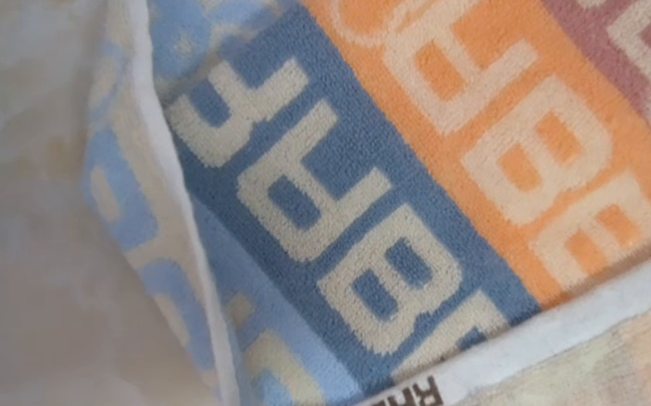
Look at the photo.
Q1. camera distance: the spot at (502,393) less than the spot at (45,171)? (yes/no)
A1. yes

Q2. does the spot at (30,8) sit further than 90 millimeters away from the lens
(yes/no)
A2. yes

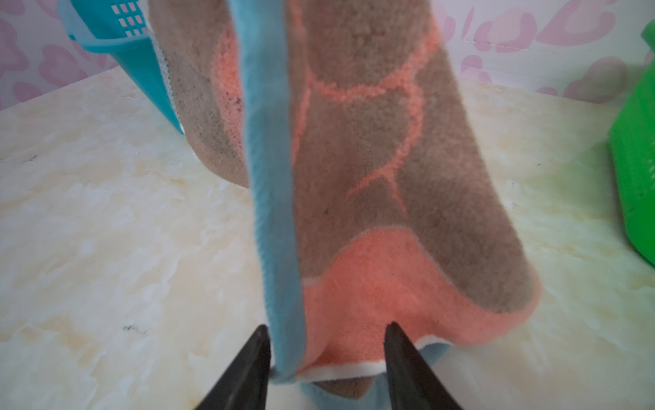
Q3. does the spot at (561,381) sit further than 70 millimeters away from the lens
(yes/no)
A3. yes

